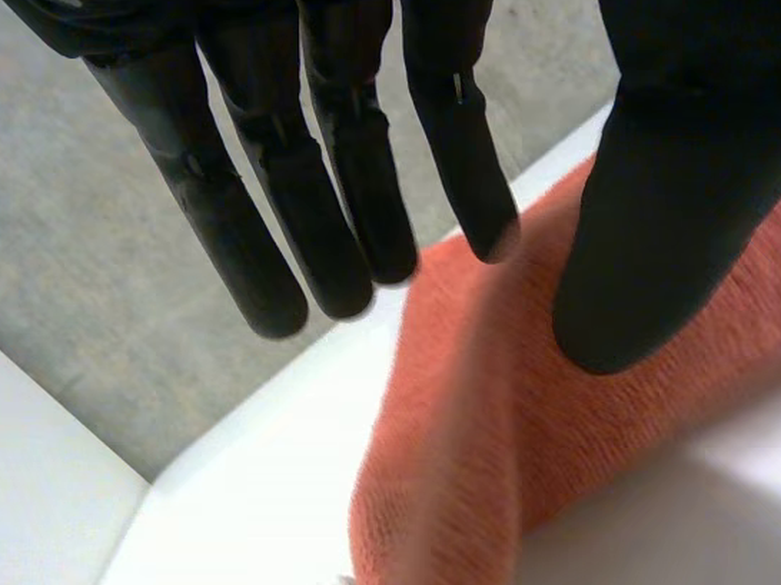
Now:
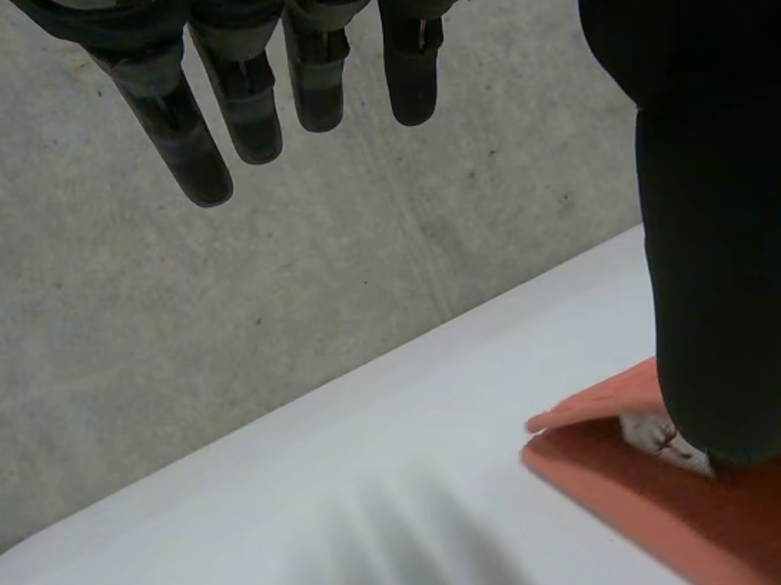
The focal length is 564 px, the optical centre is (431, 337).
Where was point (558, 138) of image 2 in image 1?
out of view
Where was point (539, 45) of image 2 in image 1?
out of view
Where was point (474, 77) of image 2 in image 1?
out of view
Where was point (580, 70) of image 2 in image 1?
out of view
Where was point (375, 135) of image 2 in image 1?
out of view
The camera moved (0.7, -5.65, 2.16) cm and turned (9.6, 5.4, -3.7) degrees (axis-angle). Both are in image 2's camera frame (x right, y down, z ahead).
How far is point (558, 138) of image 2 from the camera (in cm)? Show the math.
Match in image 1: out of view, so can't triangulate
Depth ≈ 71.6 cm
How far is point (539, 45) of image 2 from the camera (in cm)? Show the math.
Match in image 1: out of view, so can't triangulate
Depth ≈ 70.0 cm
